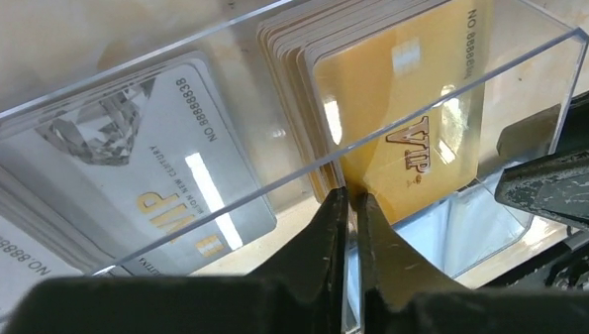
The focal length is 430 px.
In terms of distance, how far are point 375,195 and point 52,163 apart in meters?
0.095

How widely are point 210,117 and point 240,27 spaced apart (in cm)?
2.8

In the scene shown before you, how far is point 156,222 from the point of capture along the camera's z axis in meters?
0.150

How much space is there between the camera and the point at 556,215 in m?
0.126

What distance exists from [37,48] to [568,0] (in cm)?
19.5

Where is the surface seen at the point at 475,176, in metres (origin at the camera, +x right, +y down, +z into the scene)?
(0.071, 0.004, 0.161)

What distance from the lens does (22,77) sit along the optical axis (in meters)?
0.114

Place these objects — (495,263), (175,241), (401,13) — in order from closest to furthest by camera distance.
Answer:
(401,13) < (175,241) < (495,263)

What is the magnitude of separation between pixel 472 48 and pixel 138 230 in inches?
4.75

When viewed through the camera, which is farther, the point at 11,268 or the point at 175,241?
the point at 175,241

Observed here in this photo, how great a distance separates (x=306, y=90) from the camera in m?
0.114

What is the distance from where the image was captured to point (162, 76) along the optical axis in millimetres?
118

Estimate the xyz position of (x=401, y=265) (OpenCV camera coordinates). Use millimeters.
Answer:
(22, 20, 86)

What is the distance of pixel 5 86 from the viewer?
0.114 metres

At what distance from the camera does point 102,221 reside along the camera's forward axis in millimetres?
140

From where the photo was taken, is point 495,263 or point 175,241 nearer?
point 175,241

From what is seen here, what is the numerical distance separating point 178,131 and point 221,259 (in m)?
0.082

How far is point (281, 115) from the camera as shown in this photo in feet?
0.496

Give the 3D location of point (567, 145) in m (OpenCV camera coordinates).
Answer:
(0.088, -0.007, 0.127)

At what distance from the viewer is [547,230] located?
35.2cm

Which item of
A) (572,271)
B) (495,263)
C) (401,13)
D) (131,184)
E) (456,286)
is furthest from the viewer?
(572,271)

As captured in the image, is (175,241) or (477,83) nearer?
(477,83)

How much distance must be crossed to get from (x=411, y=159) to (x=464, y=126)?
22 millimetres
